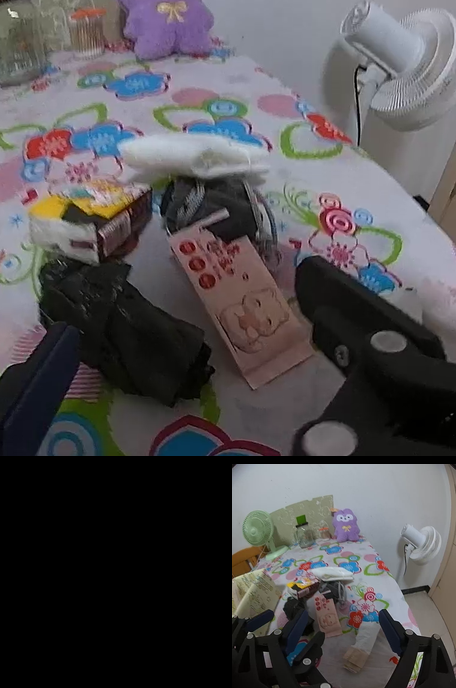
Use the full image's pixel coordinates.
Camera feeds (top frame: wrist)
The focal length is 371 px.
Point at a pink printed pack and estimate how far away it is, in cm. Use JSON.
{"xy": [243, 299], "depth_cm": 18.7}
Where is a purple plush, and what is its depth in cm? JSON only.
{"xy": [167, 5], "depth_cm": 47.4}
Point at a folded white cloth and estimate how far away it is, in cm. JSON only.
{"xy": [194, 161], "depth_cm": 20.6}
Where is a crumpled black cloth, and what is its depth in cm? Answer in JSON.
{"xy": [129, 329], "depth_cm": 15.9}
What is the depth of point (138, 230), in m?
0.248
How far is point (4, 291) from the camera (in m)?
0.207
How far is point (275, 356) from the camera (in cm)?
17.9
